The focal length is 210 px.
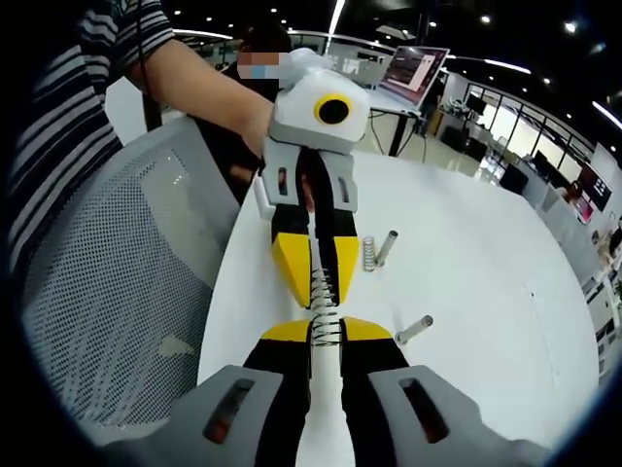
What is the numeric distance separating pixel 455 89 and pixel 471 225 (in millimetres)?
5823

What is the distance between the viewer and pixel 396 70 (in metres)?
0.57

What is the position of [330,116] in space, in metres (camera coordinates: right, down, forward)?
(0.008, -0.084, 0.136)

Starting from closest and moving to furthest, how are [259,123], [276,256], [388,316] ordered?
[276,256]
[259,123]
[388,316]

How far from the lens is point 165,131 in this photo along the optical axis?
177mm

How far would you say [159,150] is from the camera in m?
0.17

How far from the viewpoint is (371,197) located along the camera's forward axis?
39.1cm

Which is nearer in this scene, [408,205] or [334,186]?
[334,186]

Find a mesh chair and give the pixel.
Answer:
[126, 291]

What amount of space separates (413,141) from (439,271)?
13.474ft

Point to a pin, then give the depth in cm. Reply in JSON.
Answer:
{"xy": [388, 247], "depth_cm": 24.8}

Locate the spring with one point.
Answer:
(323,297)

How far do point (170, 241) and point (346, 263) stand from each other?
19.5 cm

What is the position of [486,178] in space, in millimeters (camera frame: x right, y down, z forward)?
(3472, -1066, 3141)

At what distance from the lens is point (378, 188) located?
42.0 centimetres

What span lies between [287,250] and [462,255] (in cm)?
33.2

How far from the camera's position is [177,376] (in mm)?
141

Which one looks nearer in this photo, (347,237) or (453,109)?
(347,237)

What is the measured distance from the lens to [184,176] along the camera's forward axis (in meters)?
0.21

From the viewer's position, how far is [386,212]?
0.36 meters
